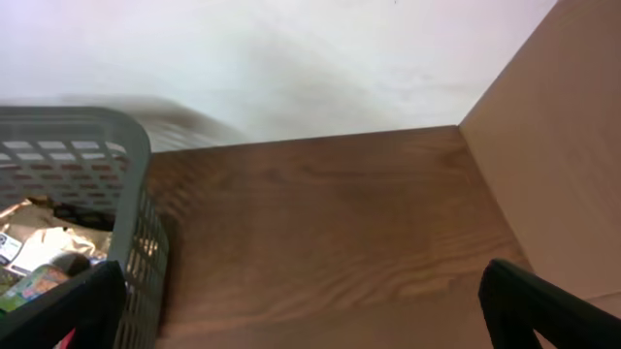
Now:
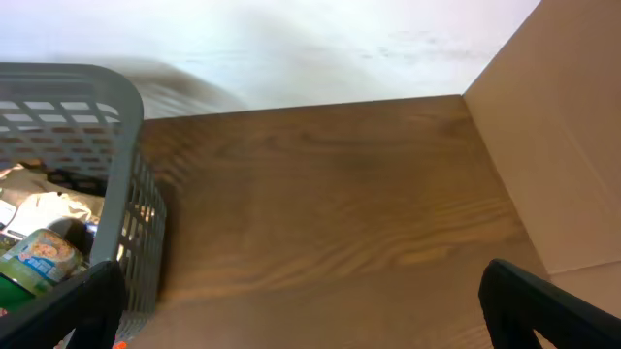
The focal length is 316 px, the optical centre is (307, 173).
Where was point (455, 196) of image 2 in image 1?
[455, 225]
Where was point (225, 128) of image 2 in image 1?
[227, 160]
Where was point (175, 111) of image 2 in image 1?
[178, 145]
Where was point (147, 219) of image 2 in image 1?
[151, 253]
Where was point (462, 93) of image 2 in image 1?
[458, 124]
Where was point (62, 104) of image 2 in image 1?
[73, 143]
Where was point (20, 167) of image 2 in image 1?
[28, 202]
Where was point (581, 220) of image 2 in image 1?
[582, 249]
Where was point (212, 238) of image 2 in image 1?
[214, 271]
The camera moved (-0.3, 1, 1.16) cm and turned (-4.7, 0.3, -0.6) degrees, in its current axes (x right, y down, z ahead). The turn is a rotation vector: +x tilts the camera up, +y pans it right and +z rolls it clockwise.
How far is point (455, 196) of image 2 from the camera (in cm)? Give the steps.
Same point in image 1: (455, 225)
Lens distortion: small
Without the rotation = (455, 225) rotated by (4.7, -0.3, 0.6) degrees = (451, 200)
Disparity in x = 451 - 455 = -4 px, too small to triangulate
Depth: about 61.9 cm
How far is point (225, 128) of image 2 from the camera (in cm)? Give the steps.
Same point in image 1: (227, 160)
Lens distortion: small
Without the rotation = (227, 160) rotated by (4.7, -0.3, 0.6) degrees = (225, 133)
Disparity in y = 133 - 128 = 5 px, too small to triangulate
Depth: about 63.6 cm
